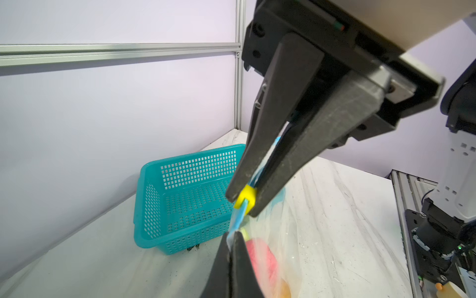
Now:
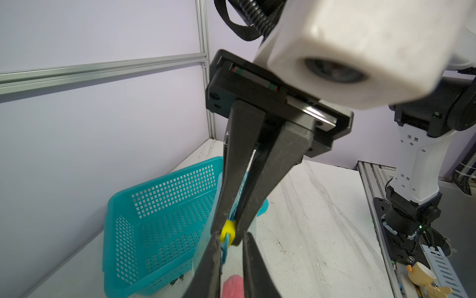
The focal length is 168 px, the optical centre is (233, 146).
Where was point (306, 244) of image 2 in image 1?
[322, 241]
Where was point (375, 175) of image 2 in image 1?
[411, 187]
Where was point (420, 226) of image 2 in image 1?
[459, 247]
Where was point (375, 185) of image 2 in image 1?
[410, 198]
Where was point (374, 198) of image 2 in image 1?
[406, 210]
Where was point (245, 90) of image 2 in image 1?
moved
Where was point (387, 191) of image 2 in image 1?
[424, 204]
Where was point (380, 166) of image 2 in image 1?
[418, 178]
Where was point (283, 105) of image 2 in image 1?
moved
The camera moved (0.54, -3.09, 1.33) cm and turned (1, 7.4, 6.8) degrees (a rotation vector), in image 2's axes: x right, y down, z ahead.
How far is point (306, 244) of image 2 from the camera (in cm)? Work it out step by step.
In image 1: (322, 241)
Lens distortion: small, but non-square pixels can throw off triangulation
Estimated depth: about 43.6 cm
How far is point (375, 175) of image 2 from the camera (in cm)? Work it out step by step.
In image 1: (411, 187)
Lens distortion: small
Without the rotation = (411, 187) rotated by (-1, -7.4, -6.8) degrees = (374, 167)
Parallax in y = 167 - 175 = -8 px, too small to triangulate
Estimated depth: about 65.5 cm
